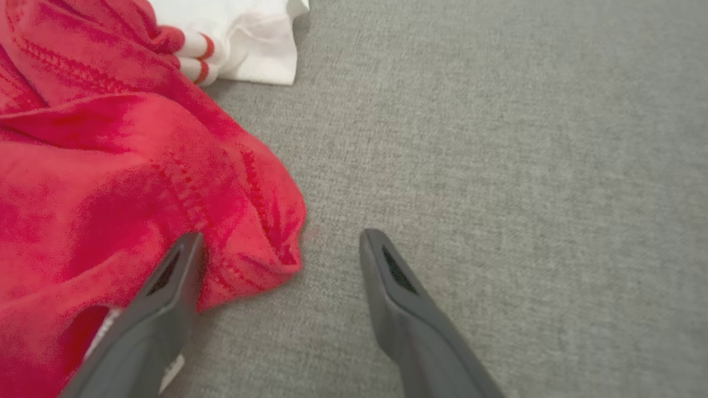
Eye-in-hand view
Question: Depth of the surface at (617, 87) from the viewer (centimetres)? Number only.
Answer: 15.9

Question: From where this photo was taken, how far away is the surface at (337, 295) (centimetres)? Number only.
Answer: 10.6

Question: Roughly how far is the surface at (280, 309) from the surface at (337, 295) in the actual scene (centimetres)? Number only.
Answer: 1.6

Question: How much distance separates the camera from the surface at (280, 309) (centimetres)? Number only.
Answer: 10.4

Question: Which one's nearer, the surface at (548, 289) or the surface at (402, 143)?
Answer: surface at (548, 289)

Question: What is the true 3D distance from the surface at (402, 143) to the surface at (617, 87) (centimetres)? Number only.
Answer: 8.4

